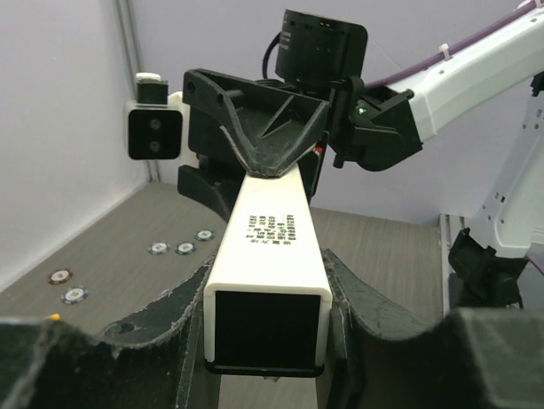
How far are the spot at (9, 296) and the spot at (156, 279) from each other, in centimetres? 24 centimetres
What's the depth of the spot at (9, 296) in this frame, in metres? 0.64 metres
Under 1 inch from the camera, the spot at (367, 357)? No
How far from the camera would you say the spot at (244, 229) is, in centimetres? 12 centimetres
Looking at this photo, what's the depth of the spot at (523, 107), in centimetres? 68 centimetres
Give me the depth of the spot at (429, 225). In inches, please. 32 inches
